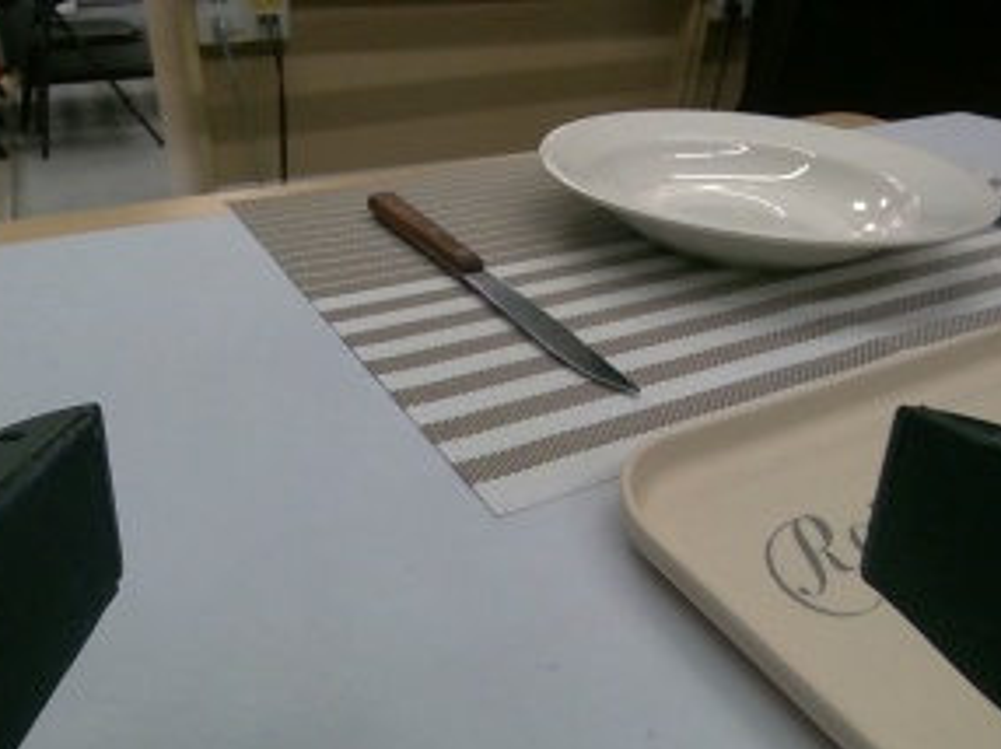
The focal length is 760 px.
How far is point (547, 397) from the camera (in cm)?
26.7
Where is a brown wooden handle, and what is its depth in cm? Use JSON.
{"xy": [397, 215], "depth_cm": 38.7}
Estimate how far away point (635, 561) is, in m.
0.201
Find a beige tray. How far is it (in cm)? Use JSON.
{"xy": [747, 488], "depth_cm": 22.3}
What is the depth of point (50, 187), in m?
2.649
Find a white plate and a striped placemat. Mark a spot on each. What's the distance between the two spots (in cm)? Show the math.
White plate: pixel (757, 190), depth ≈ 43.3 cm
Striped placemat: pixel (715, 334), depth ≈ 30.8 cm
Difference in the image plane ≈ 12.3 cm
Depth difference = 43.3 - 30.8 = 12.5 cm
Straight-line distance = sqrt(difference in the image plane^2 + depth difference^2) = sqrt(12.3^2 + 12.5^2) = 17.5 cm
